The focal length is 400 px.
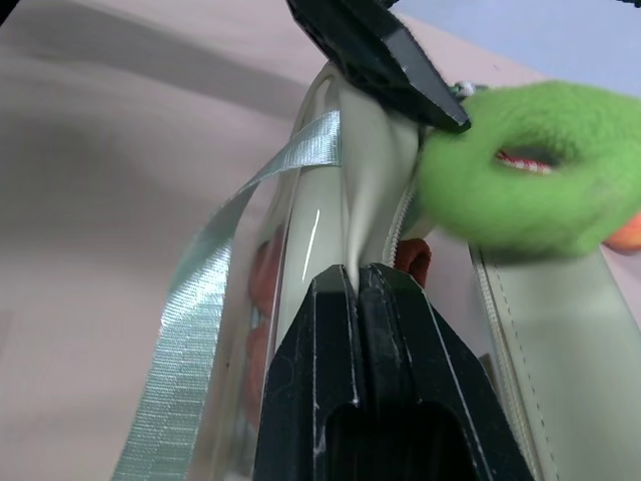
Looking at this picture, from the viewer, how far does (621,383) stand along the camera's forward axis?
8.9cm

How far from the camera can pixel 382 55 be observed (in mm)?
112

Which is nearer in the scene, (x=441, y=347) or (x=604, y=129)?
(x=441, y=347)

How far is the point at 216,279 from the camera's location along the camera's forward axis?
12.9cm

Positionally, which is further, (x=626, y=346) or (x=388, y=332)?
(x=626, y=346)

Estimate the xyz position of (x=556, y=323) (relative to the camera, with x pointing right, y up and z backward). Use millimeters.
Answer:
(61, -21, -97)

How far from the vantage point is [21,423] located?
15.4 centimetres

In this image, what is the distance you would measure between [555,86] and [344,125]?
56mm

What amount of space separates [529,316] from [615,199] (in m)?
0.04

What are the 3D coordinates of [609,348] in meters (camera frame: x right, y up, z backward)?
(0.071, -0.027, -0.093)

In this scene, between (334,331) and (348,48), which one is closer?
(334,331)

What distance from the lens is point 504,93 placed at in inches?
4.25

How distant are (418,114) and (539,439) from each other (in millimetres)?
87

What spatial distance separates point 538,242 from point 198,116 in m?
0.25

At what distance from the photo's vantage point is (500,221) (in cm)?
9.8

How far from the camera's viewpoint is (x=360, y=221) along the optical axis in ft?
0.32

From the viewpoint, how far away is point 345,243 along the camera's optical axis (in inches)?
3.86

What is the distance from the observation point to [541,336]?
9.7 centimetres

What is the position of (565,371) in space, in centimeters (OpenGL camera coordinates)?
(6.0, -3.2, -9.2)

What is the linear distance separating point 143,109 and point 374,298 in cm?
25.6
